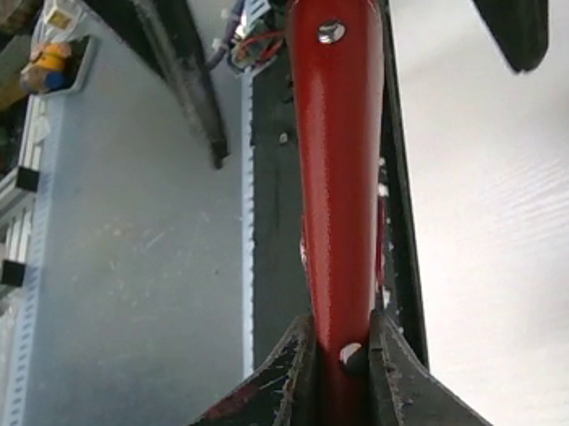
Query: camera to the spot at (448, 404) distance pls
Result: 9.0 cm.
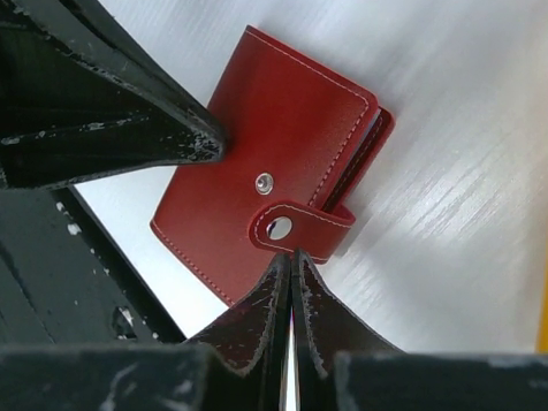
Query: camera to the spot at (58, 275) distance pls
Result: 27.9 cm.
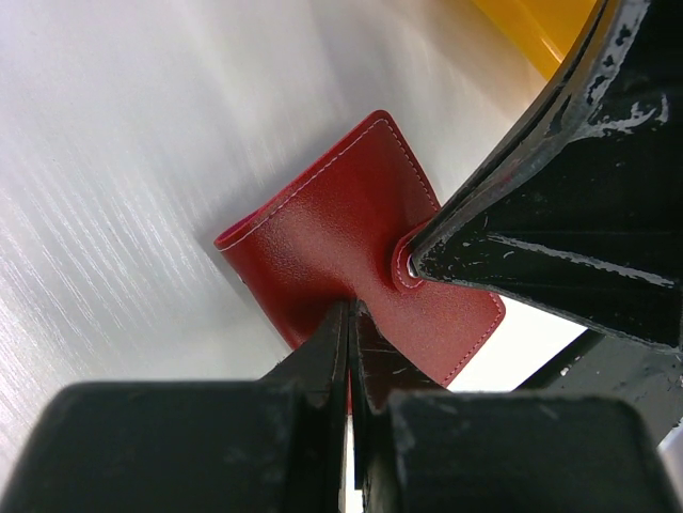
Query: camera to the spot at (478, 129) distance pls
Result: 18.3 cm.
